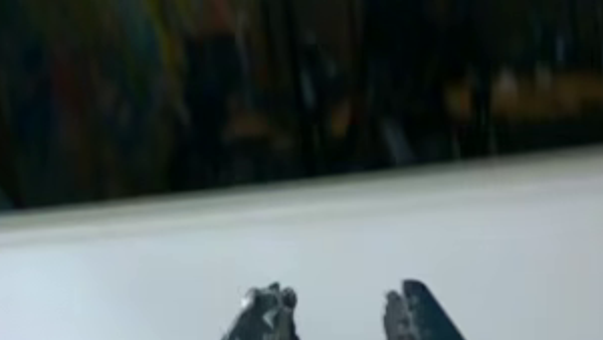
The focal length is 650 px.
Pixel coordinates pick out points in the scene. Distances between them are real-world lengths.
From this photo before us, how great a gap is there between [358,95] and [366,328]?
0.961 feet

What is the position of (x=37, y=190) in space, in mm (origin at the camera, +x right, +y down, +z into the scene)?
(-368, 26, 931)

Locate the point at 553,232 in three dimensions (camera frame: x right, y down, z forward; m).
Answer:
(0.303, 0.074, 0.783)

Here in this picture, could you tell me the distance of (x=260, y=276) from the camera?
840mm

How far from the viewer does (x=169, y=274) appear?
856mm

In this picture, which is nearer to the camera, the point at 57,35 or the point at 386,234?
the point at 386,234

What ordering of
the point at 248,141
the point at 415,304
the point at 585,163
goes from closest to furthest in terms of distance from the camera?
the point at 415,304, the point at 585,163, the point at 248,141

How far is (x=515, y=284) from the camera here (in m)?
0.80

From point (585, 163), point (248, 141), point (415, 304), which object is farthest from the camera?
point (248, 141)

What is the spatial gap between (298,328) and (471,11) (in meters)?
0.46

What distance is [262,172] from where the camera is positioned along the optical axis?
87.6 cm

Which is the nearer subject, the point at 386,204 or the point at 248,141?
the point at 386,204

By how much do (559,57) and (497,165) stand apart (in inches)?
6.28

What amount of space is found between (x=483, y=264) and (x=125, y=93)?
0.51 meters

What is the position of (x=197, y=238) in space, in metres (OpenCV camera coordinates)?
(-0.129, 0.084, 0.841)

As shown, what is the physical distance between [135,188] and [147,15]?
23.5cm

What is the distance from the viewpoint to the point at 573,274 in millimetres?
791

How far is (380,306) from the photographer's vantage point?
82.8 centimetres

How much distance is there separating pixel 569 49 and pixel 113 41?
593 millimetres

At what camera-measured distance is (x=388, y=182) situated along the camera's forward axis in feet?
2.64

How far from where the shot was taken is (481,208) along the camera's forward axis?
78.7 centimetres

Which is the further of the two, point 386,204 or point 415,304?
point 386,204

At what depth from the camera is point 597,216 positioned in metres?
0.77
